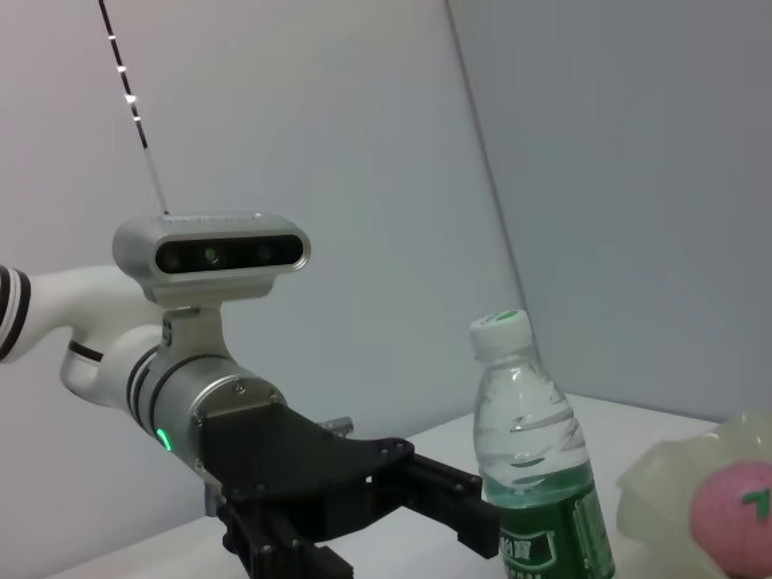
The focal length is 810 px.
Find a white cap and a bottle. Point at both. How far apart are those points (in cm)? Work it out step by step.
White cap: at (499, 335), depth: about 41.8 cm
Bottle: at (528, 436), depth: about 41.7 cm
Offset in the image plane: about 5.4 cm
Depth offset = 41.8 - 41.7 = 0.1 cm
Total distance = sqrt(offset in the image plane^2 + depth offset^2) = sqrt(5.4^2 + 0.1^2) = 5.4 cm
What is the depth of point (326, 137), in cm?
85.8
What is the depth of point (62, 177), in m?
0.785
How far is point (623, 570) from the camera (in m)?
0.498
